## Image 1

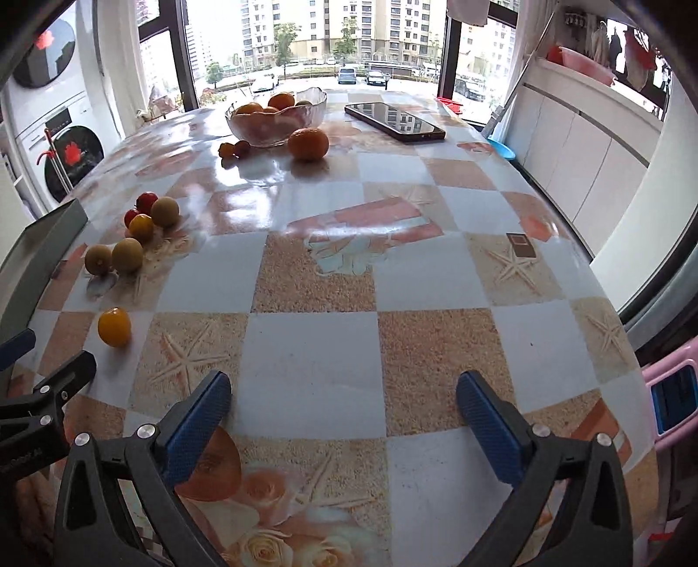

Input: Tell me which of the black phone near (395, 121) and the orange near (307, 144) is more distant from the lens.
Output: The black phone
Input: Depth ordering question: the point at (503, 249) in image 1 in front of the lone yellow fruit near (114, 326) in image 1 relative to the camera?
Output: No
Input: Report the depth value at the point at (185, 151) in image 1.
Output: 0.289 m
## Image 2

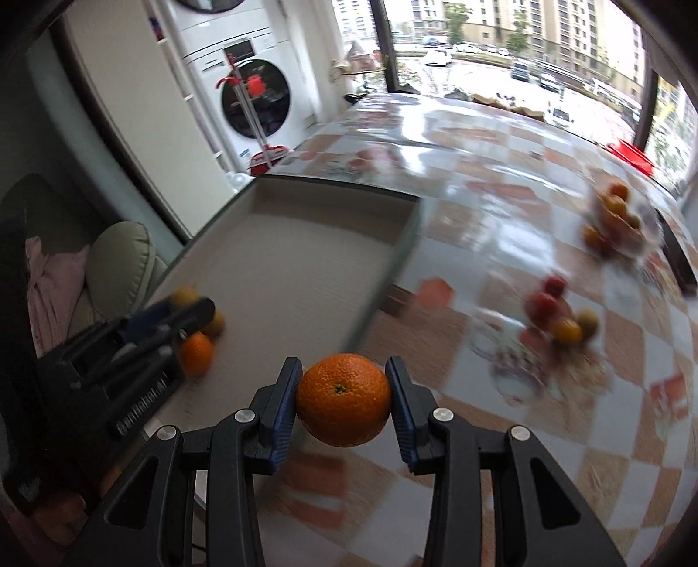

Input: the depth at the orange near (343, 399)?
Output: 0.089 m
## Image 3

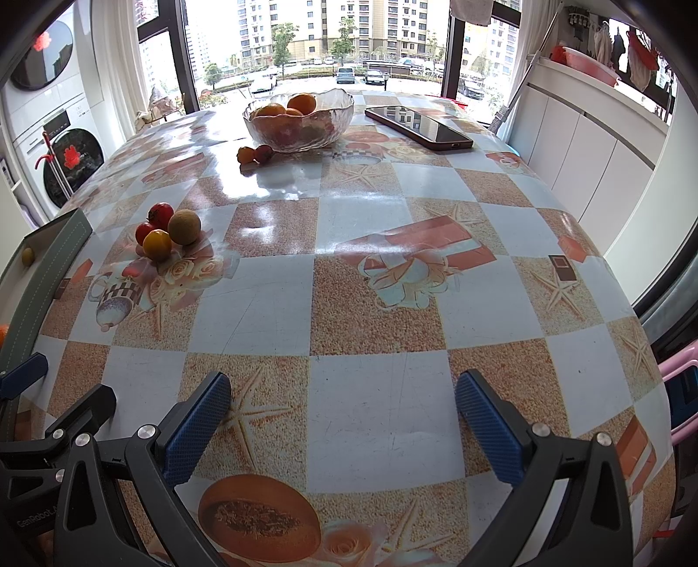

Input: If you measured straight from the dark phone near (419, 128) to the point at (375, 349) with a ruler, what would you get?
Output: 0.298 m
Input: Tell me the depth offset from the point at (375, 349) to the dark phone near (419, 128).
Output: 0.157 m
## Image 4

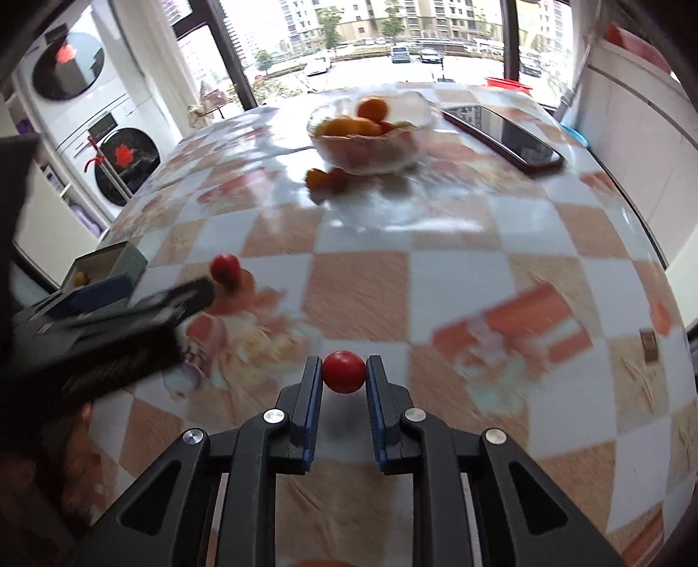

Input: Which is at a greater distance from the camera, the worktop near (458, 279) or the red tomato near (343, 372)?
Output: The worktop
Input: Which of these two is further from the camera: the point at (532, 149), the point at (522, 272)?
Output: The point at (532, 149)
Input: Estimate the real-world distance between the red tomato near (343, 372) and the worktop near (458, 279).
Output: 0.091 m
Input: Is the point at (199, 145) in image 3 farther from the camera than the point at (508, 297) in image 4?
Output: Yes
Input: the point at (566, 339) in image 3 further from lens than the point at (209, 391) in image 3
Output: Yes
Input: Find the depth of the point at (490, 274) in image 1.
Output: 0.151 m
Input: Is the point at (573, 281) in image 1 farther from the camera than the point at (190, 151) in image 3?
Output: No
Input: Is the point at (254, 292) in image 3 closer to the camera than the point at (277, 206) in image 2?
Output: Yes
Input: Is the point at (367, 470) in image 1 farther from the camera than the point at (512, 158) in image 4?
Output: No
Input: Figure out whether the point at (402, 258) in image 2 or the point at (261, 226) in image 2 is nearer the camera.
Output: The point at (402, 258) in image 2
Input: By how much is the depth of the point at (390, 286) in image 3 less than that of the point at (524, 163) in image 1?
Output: 1.143 m
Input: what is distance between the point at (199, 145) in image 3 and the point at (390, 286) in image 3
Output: 0.353 m
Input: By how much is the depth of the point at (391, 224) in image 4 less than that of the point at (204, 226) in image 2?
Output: 0.081 m
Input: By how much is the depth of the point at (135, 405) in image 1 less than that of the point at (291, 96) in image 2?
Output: 1.169 m
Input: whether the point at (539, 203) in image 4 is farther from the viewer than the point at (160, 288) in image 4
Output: No
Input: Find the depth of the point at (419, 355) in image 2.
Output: 0.183 m
